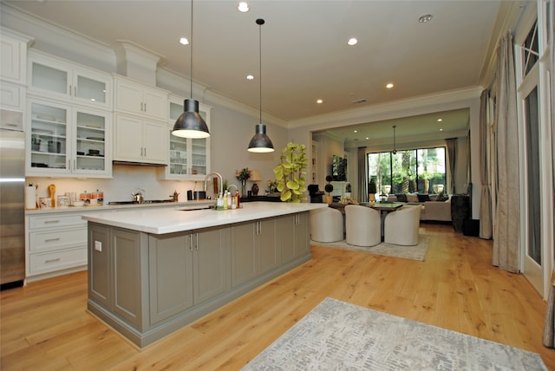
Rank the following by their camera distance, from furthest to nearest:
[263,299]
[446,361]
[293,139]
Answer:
[293,139] > [263,299] > [446,361]

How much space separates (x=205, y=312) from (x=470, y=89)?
6666 mm

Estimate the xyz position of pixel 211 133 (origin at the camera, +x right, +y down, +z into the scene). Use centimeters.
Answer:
(-149, -118, 566)

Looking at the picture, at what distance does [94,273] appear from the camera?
7.65ft

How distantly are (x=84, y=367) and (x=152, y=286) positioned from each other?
1.89 feet

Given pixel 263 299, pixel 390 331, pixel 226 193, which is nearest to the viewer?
pixel 390 331

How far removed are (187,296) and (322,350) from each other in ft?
3.81

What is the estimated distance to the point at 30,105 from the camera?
10.2 ft

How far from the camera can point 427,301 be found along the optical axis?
2531 mm

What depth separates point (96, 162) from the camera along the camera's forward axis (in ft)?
12.1

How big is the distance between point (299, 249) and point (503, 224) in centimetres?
273

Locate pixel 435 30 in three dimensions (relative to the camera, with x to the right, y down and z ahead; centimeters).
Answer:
(219, -214, 348)

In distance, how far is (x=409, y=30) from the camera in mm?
3488

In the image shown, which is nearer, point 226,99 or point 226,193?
point 226,193

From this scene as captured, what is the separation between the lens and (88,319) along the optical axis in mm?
2225

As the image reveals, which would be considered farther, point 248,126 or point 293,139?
point 293,139

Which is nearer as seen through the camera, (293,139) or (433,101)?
(433,101)

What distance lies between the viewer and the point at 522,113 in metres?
3.04

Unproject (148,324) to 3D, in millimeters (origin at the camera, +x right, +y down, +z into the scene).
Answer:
(-960, 1037, 1876)

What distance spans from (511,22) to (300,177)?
3417 millimetres

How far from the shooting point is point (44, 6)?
9.95ft

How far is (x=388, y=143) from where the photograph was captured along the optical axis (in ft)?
37.1

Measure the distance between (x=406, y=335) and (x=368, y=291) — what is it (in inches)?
33.4
